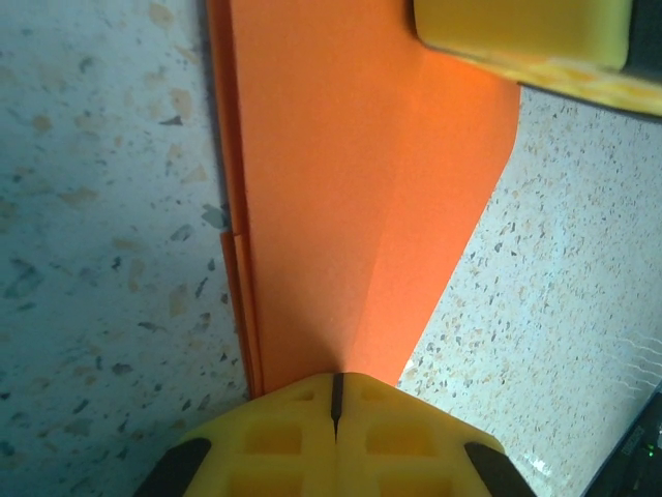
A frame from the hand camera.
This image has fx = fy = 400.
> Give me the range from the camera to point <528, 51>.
I'd say 6.6 cm.
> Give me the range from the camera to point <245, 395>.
I'd say 7.9 cm.
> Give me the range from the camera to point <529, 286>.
I'd say 15.3 cm.
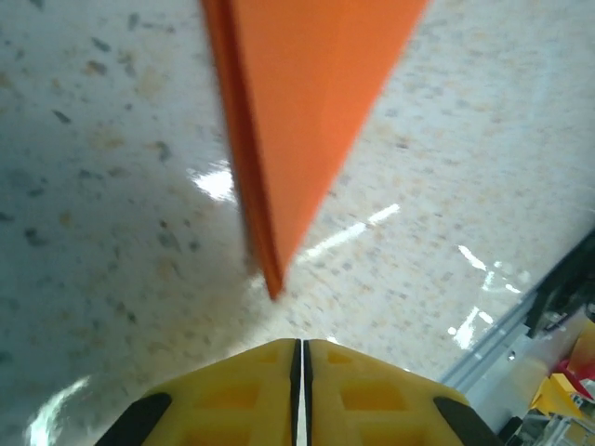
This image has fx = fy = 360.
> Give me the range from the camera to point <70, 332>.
I'd say 6.7 cm.
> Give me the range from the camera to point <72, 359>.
I'd say 7.0 cm.
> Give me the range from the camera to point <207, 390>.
I'd say 6.5 cm.
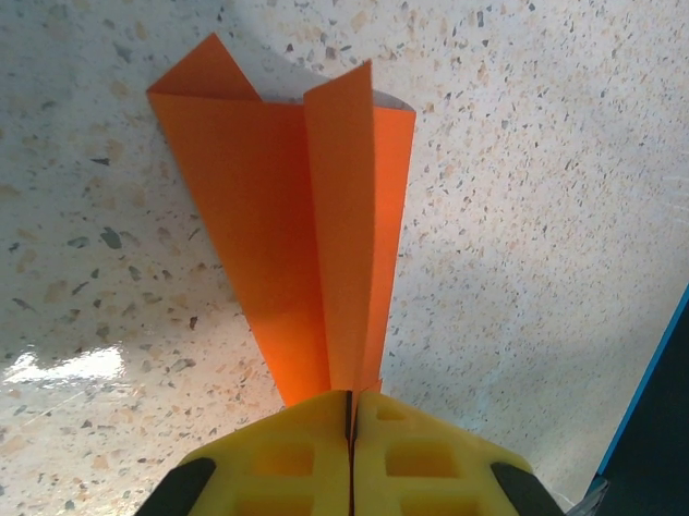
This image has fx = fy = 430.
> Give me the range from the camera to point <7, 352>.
I'd say 8.4 cm.
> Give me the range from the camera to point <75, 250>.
I'd say 8.5 cm.
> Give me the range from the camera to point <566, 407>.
I'd say 34.1 cm.
